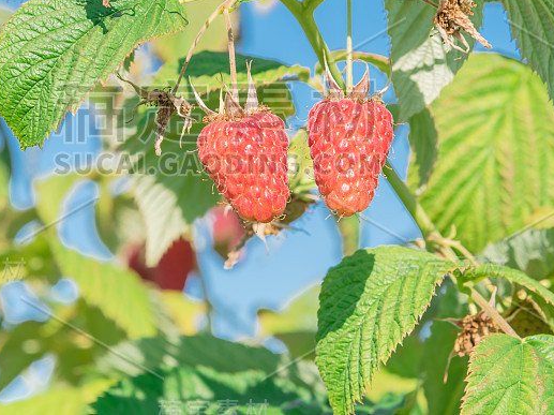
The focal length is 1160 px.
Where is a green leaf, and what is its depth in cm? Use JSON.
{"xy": [547, 36], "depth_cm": 21.6}
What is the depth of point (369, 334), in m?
0.205
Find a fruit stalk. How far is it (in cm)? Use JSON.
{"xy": [349, 38], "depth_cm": 20.8}
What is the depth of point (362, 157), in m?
0.199
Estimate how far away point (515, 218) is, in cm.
26.9
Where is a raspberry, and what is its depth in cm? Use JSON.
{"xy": [246, 157], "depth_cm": 20.1}
